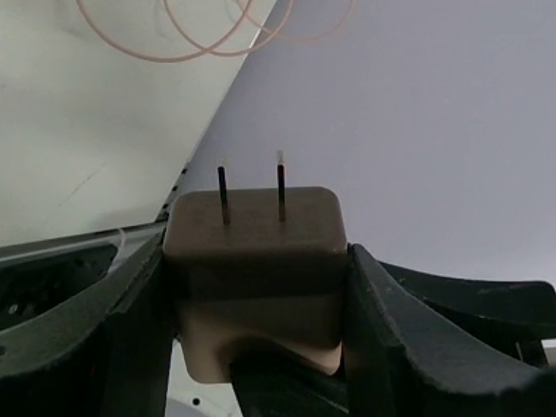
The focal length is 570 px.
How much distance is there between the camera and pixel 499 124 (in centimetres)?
76.8

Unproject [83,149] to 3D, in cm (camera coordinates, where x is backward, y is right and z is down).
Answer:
(-51.9, -17.6, -5.4)

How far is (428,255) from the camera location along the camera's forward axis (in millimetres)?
799

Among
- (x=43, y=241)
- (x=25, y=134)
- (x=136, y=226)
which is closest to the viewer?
(x=25, y=134)

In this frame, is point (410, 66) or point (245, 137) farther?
point (245, 137)

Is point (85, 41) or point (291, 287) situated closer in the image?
point (291, 287)

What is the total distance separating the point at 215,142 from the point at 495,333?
0.693 m

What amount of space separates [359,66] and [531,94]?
9.31 inches

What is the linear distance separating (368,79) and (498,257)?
1.001ft

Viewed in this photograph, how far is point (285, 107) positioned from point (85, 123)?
386 mm

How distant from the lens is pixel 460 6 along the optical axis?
77.1cm

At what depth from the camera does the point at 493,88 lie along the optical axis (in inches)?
30.22

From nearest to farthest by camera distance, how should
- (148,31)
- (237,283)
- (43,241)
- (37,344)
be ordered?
(37,344)
(237,283)
(148,31)
(43,241)

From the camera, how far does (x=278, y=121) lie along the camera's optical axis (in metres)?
0.834

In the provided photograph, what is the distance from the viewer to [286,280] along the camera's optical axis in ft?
0.412

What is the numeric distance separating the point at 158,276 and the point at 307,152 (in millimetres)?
718

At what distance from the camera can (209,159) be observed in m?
0.860

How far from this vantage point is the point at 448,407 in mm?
51

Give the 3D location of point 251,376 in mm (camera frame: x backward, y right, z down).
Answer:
(-136, -6, 40)

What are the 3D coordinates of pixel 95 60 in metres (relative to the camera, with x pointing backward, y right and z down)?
(-0.458, -0.147, -0.120)

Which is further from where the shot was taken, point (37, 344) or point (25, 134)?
point (25, 134)

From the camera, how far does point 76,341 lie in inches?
3.18

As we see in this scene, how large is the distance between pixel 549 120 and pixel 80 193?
599mm
